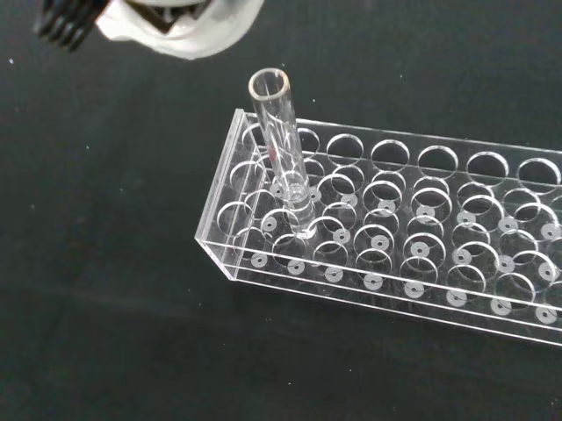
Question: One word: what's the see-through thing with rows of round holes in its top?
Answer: Rack

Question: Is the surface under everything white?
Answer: No, it's black.

Question: From this vantage point, how far off is the point at (162, 61), in cm?
Answer: 42.1 centimetres

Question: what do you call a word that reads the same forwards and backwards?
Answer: It's called a palindrome.

Question: What's the range from the camera to the point at (223, 66), in cm?
Answer: 41.2 centimetres

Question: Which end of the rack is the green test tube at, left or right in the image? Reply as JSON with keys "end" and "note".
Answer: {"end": "left", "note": "the test tube is clear, not green"}

